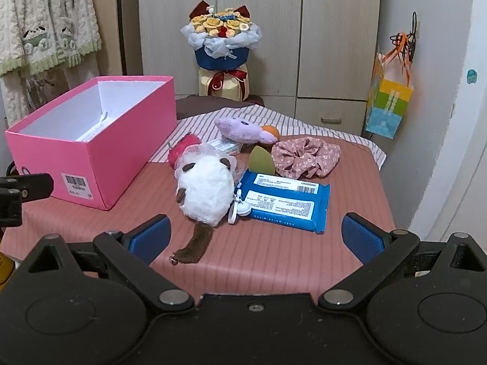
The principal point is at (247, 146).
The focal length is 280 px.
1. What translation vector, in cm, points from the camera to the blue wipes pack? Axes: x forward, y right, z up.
[36.5, 4.6, -6.5]
